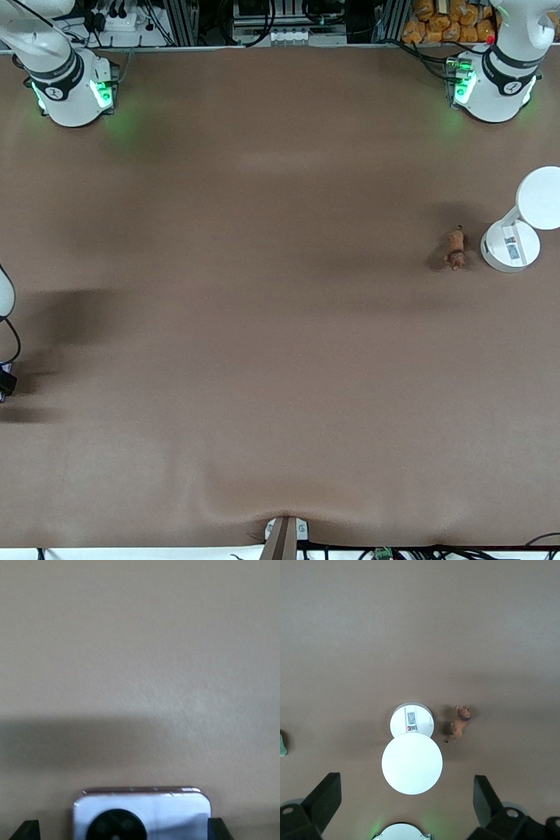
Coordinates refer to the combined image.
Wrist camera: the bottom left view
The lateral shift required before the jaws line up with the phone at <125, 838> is 0.001 m right.
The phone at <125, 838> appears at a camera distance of 0.158 m.
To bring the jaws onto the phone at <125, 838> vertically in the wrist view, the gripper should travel 0.005 m down.
